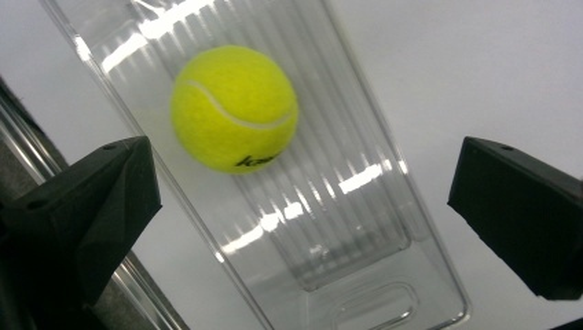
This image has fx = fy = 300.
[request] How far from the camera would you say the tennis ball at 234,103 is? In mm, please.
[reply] 142 millimeters
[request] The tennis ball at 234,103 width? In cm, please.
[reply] 6.6 centimeters
